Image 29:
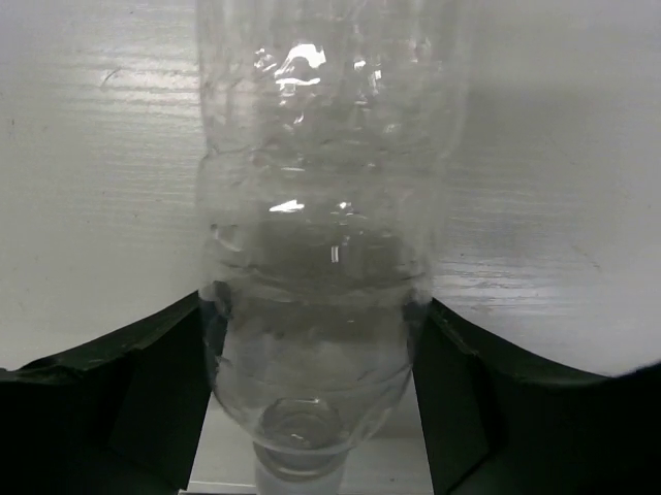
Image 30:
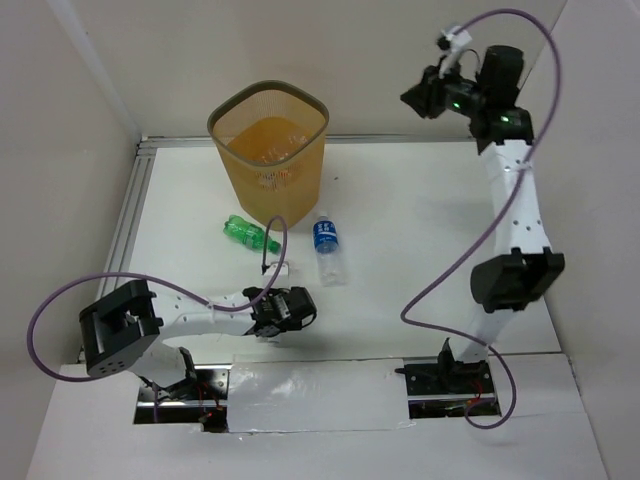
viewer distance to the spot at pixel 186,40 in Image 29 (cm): 13
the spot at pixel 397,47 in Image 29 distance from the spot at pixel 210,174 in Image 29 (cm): 7
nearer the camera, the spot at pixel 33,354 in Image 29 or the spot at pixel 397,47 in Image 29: spot at pixel 397,47 in Image 29
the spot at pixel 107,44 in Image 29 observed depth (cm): 13
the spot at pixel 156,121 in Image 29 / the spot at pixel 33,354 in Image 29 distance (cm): 11
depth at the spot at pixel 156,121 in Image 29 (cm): 13
